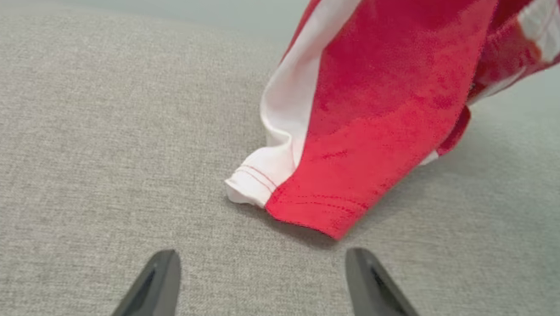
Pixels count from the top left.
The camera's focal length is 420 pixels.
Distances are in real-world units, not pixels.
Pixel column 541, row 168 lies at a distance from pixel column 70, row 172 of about 12 inches.
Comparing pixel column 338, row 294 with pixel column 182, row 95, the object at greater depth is pixel column 182, row 95.
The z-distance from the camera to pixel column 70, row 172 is 8 inches.
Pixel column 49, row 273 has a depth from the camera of 6 inches.
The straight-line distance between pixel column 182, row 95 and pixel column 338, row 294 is 6 inches.
